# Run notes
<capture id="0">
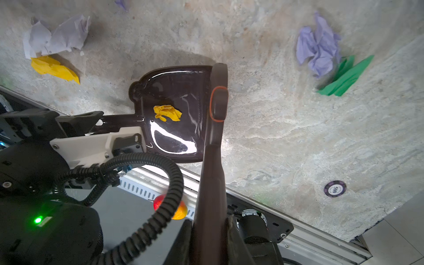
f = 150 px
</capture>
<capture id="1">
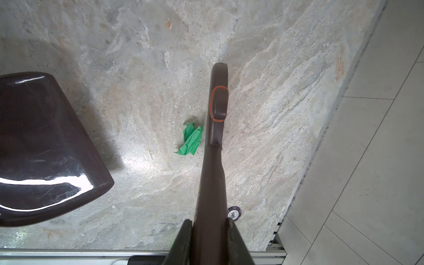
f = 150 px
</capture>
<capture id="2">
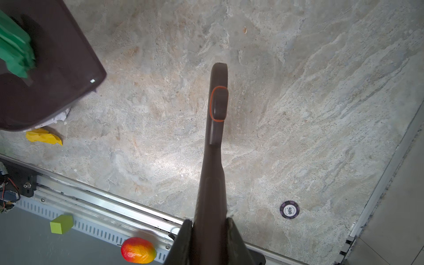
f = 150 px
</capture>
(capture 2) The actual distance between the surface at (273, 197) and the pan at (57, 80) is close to 38.6 cm.
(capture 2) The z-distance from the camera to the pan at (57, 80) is 14.3 cm.
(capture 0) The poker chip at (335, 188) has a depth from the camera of 30.9 cm.
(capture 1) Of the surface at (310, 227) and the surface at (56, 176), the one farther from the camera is the surface at (310, 227).
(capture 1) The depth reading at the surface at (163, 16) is 20.8 cm.
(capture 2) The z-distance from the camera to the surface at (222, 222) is 8.4 cm.
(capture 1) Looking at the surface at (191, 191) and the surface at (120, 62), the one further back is the surface at (191, 191).
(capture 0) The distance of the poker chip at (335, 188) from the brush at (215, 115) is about 33.6 cm.
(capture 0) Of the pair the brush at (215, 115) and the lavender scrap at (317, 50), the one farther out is the lavender scrap.
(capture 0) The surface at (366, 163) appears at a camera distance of 28.2 cm.
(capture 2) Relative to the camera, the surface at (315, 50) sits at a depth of 27.2 cm.
